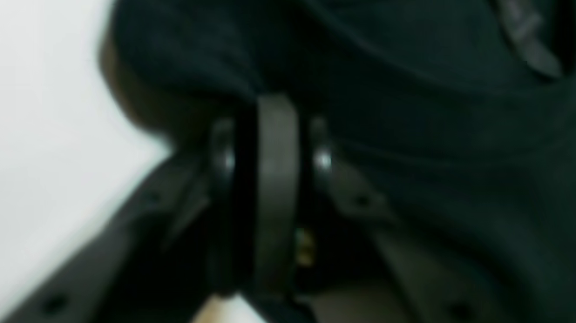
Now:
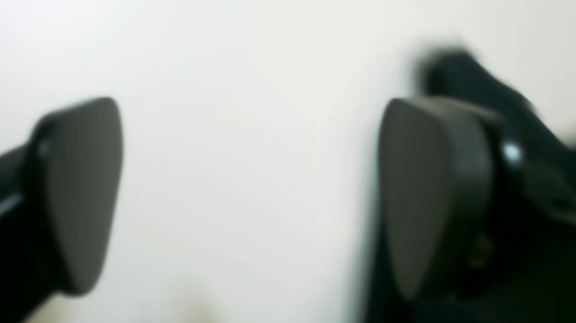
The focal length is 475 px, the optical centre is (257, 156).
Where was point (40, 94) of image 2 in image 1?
out of view
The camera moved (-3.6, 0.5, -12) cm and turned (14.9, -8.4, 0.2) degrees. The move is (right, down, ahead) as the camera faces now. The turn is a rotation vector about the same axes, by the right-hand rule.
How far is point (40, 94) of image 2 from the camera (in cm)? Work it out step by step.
Same point in image 1: out of view, so can't triangulate
Depth ≈ 18.5 cm
